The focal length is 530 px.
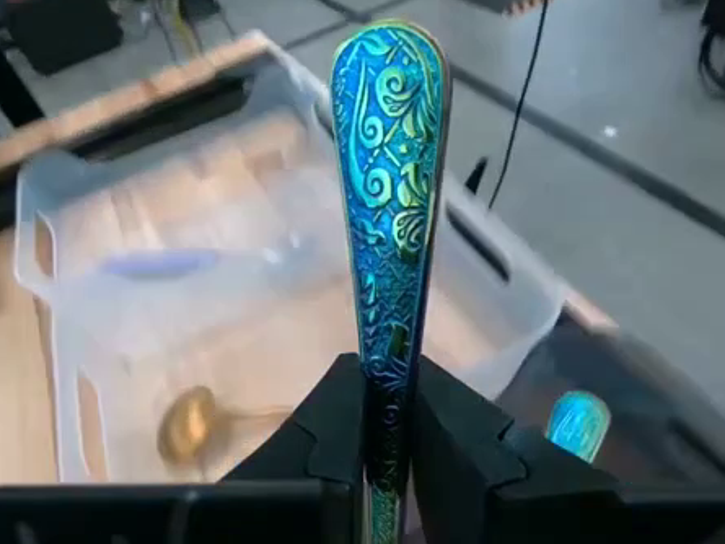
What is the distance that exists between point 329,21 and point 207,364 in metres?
2.704

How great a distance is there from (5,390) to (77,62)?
3132mm

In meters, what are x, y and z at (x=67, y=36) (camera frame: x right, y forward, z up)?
(-1.603, 2.824, 1.280)

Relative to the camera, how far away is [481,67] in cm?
212.9

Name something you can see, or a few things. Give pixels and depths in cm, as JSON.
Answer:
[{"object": "iridescent teal-handled spoon", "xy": [385, 199], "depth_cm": 8.2}]

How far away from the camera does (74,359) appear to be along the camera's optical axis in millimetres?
325

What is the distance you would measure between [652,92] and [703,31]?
0.441 metres

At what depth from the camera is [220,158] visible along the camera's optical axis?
45.3 centimetres

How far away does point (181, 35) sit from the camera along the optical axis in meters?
2.863

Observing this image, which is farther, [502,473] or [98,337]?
[98,337]

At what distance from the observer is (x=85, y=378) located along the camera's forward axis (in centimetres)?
31.3

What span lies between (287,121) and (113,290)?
21.2 cm

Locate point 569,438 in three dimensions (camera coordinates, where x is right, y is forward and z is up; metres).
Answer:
(0.078, 0.201, -0.063)

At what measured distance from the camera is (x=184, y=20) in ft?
9.824

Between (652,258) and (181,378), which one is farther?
(652,258)

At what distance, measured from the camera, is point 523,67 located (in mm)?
2085

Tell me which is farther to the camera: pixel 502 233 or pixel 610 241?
pixel 610 241

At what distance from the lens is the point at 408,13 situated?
258.9 cm
